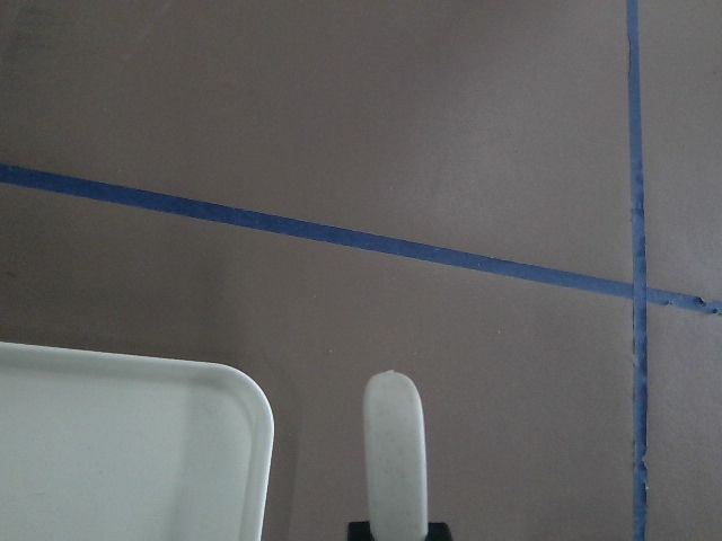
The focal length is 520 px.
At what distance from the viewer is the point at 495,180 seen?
0.336 meters

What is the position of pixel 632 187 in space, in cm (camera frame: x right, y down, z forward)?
(18.6, -5.9, 36.0)

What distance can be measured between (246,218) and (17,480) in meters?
0.166

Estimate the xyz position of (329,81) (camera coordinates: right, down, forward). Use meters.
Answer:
(-0.019, -0.119, 0.324)

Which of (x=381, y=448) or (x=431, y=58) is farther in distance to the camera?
(x=431, y=58)

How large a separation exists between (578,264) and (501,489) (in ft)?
0.483

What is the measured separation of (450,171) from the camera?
1.081 feet

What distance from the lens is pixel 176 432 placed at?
25.9 cm

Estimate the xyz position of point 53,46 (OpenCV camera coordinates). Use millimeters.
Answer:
(-170, -126, 289)

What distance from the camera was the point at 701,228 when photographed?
1.203 ft

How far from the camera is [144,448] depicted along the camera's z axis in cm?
25.5

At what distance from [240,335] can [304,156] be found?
111 mm

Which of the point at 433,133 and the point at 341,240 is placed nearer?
the point at 341,240

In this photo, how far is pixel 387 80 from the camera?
33.4cm

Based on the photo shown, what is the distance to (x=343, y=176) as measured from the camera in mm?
312

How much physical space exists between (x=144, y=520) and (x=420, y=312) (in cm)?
17.6

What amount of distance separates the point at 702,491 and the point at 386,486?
0.898ft

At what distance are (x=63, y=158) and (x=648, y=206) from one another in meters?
0.364

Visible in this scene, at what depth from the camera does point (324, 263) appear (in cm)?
29.8

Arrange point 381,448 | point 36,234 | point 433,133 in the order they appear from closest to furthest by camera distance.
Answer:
point 381,448
point 36,234
point 433,133

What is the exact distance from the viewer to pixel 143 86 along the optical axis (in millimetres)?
296

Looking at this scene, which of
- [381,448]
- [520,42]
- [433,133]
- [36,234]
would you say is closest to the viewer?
[381,448]

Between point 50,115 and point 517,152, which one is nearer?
point 50,115
